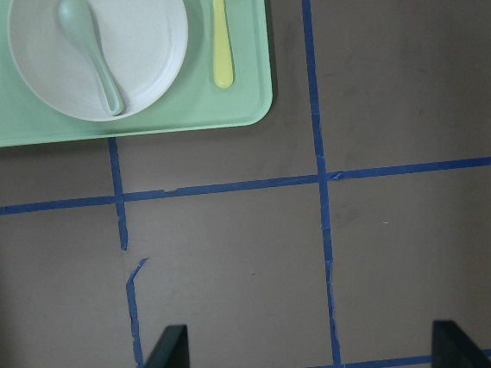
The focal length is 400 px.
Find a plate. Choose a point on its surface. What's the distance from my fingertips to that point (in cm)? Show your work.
Where the fingertips would meet: at (307, 332), depth ~ 16.0 cm
Plate: at (141, 19), depth ~ 46.4 cm
Forward = object depth - fingertip depth = 46.4 - 16.0 = 30.4 cm
Right of the fingertips ~ -17.0 cm
Down from the fingertips ~ -25.4 cm
Total distance = sqrt(forward**2 + right**2 + down**2) = sqrt(30.4**2 + (-17.0)**2 + (-25.4)**2) = 43.1 cm
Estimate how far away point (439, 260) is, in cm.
49.1
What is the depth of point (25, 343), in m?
0.492
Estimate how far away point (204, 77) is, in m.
0.470
